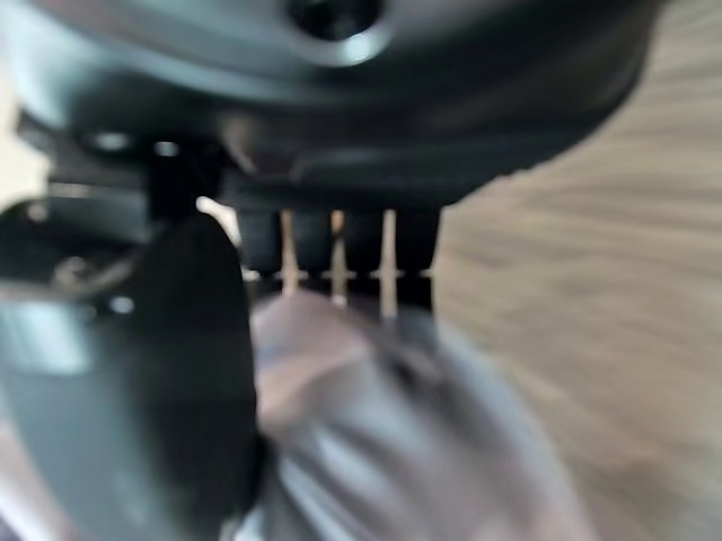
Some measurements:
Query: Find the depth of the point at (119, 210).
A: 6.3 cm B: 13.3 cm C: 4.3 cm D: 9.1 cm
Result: A
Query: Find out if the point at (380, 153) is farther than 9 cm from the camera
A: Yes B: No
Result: B
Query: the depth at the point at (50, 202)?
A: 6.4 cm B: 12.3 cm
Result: A
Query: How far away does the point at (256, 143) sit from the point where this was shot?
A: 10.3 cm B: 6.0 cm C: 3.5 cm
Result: B
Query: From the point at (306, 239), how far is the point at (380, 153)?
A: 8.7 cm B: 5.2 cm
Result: A
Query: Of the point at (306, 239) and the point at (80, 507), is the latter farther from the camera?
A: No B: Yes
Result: A
